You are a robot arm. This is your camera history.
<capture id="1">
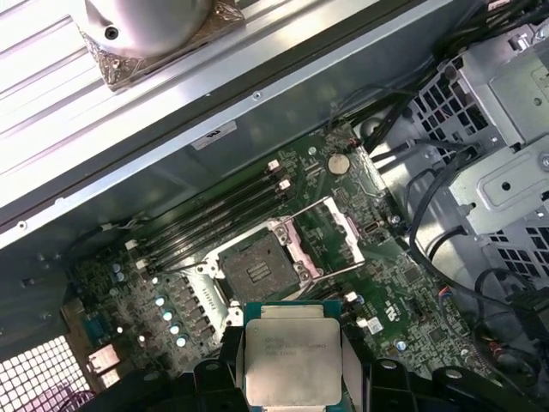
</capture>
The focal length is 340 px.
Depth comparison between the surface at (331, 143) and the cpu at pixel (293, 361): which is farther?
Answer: surface at (331, 143)
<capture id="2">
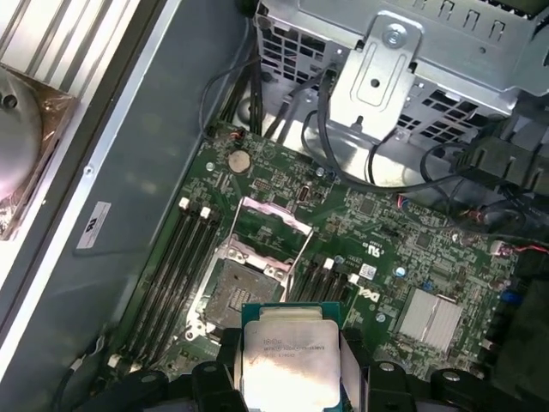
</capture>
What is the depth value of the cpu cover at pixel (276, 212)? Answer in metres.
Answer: 0.309
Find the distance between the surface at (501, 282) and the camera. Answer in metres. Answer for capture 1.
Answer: 0.326
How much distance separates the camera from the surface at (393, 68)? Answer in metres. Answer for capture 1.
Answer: 0.275
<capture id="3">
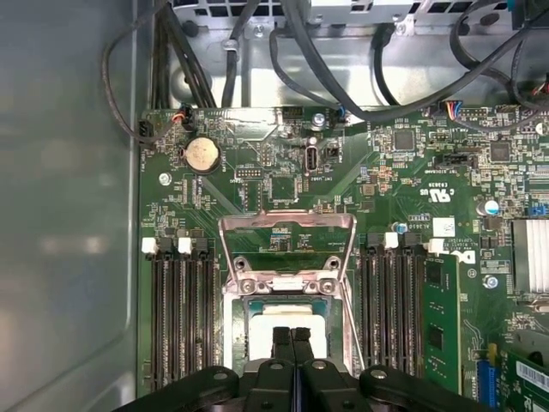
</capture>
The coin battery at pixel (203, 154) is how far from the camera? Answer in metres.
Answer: 0.203
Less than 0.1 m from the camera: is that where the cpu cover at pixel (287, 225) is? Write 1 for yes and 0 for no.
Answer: 0
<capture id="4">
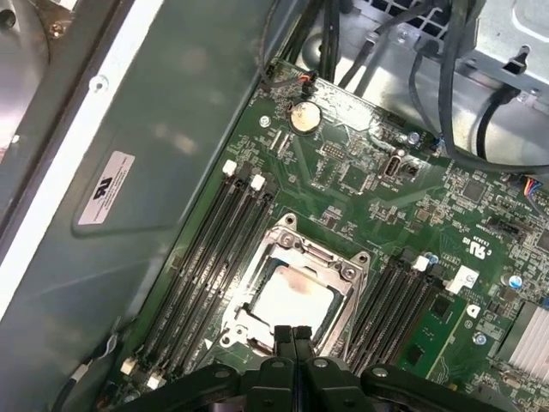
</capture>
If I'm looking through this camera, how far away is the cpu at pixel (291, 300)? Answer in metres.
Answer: 0.224
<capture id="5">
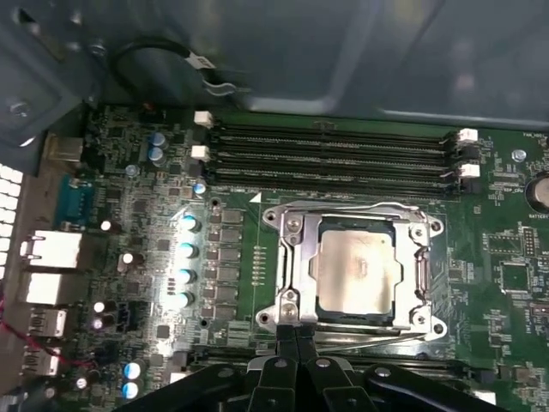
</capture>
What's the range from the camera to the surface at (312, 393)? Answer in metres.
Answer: 0.102
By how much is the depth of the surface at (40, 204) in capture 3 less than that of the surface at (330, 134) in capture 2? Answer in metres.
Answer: 0.203
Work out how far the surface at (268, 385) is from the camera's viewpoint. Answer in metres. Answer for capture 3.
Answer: 0.097
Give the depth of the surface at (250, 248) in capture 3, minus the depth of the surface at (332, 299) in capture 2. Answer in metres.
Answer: -0.092
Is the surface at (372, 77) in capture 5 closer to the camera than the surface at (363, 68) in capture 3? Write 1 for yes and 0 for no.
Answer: 1
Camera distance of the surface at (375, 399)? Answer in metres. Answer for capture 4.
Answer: 0.103
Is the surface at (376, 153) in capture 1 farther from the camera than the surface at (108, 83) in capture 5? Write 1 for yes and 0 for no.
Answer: 1
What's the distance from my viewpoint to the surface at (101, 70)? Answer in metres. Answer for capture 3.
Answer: 0.171
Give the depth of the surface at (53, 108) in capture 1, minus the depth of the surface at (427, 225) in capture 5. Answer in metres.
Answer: 0.162
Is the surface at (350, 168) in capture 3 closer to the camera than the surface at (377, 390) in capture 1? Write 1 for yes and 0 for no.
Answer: 0
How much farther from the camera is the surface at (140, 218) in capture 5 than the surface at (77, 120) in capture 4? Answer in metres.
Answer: 0.104
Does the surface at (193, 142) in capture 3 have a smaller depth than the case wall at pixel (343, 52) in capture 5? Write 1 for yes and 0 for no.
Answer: 0
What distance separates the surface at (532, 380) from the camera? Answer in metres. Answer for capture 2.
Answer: 0.235
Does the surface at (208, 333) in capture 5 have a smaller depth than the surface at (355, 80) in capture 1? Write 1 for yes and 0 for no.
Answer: 1
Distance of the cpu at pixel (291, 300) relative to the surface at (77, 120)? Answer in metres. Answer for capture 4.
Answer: 0.171
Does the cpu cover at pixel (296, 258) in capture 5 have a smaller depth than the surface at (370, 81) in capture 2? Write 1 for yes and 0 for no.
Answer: 1
